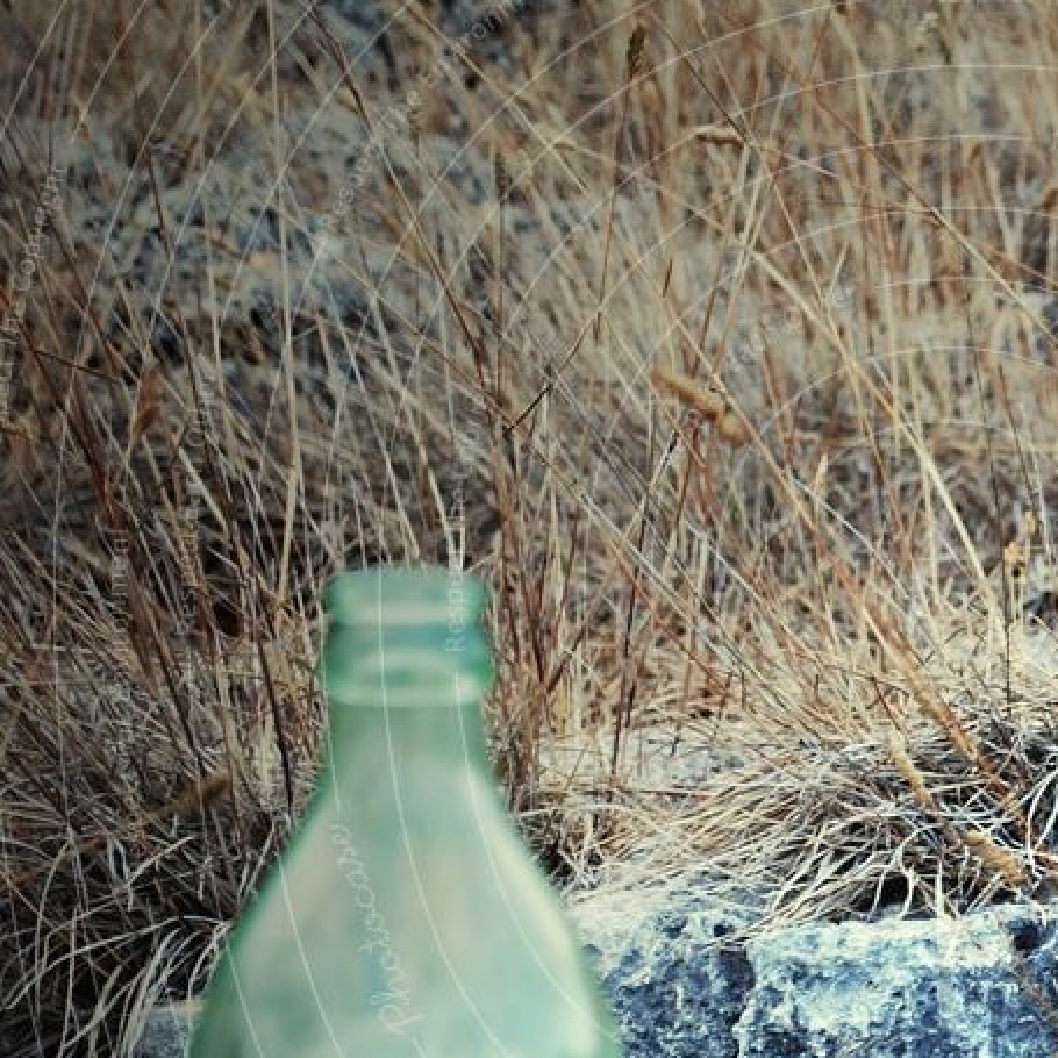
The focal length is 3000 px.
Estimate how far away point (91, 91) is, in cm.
55.7
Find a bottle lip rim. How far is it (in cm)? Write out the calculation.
Pixel: (405, 596)
Edges: (324, 594), (482, 596)
Span in the image = √((482 - 324)² + (596 - 594)²) = 158 px
Physical span ≈ 2.6 cm
Distance = focal length · physical span / span in the image = 3000 · 2.6 / 158 = 49.4 cm
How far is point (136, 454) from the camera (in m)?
0.544
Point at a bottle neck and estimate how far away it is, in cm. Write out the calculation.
Pixel: (403, 680)
Edges: (394, 789), (415, 568)
Span in the image = √((415 - 394)² + (789 - 568)²) = 222 px
Physical span ≈ 3.6 cm
Distance = focal length · physical span / span in the image = 3000 · 3.6 / 222 = 48.6 cm
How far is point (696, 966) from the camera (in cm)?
52.0
